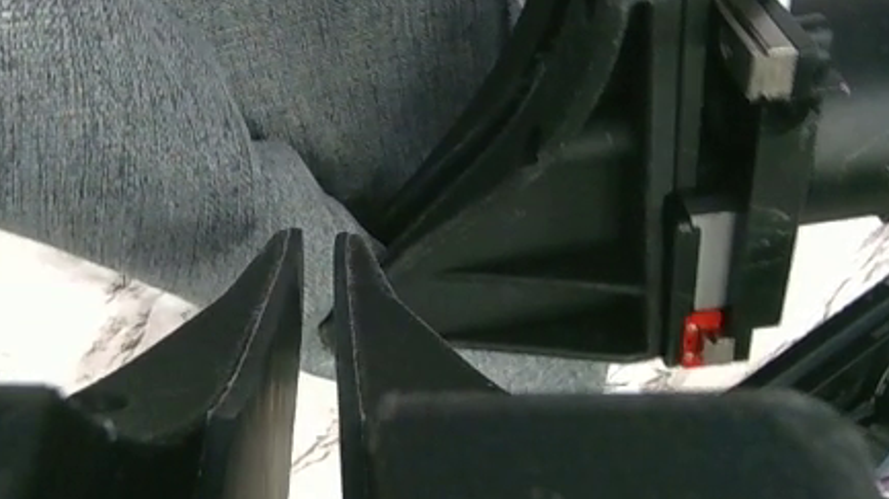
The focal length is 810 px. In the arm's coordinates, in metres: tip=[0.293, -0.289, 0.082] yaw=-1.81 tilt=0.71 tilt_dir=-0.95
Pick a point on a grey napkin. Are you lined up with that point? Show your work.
Grey napkin: at (148, 21)
Where the gripper would land if it went straight down: (243, 184)
Error right in the picture: about -0.017 m
Error up in the picture: about 0.037 m
Picture right, in the arm's axes = (cos(yaw), sin(yaw)) = (cos(-1.81), sin(-1.81)) = (-0.237, -0.972)
Picture up, in the arm's axes = (-sin(yaw), cos(yaw)) = (0.972, -0.237)
Move = error right * picture right + error up * picture up = -0.017 * (-0.237, -0.972) + 0.037 * (0.972, -0.237) = (0.040, 0.008) m
Target = tip + move = (0.293, -0.289) + (0.040, 0.008) = (0.333, -0.281) m
Distance to move = sqrt(0.040^2 + 0.008^2) = 0.041 m
Lined up (within 0.02 m)? 0.041 >= 0.02, so no
